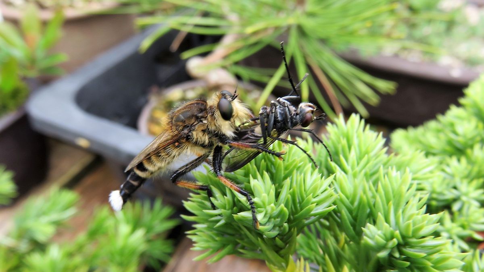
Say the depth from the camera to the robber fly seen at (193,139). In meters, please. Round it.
0.07 metres.
